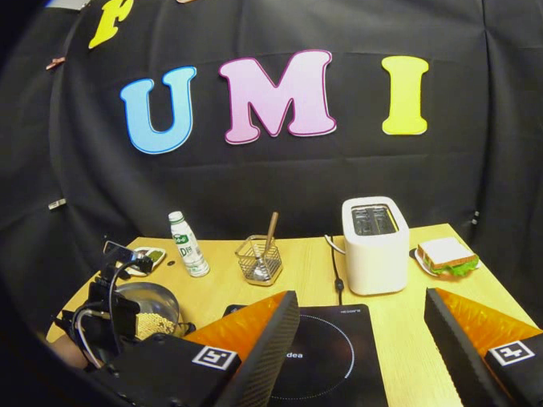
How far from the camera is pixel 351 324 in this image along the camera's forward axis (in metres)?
0.380

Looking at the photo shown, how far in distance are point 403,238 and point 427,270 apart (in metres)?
0.167

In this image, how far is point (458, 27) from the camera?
0.556 m

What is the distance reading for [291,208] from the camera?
3.096ft

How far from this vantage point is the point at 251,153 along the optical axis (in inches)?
34.79

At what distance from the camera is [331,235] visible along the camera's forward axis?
96.6cm

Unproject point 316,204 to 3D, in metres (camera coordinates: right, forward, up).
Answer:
(0.162, 0.925, -0.005)

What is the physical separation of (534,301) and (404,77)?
110.0cm

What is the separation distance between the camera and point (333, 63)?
72.0cm

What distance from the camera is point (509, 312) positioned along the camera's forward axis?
28.6 cm

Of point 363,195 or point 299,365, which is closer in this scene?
point 299,365

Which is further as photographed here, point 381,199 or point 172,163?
point 172,163

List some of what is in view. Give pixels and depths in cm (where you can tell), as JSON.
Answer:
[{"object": "cooktop", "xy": [318, 374], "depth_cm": 29.5}, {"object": "sandwich", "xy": [446, 255], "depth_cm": 46.2}, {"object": "pot", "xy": [153, 306]}]

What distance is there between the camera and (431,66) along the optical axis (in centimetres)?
65.3

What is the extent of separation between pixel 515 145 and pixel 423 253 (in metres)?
0.608

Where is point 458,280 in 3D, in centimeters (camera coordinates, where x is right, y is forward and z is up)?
(39.1, 43.9, -21.0)

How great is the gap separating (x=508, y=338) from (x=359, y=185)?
33.96 inches
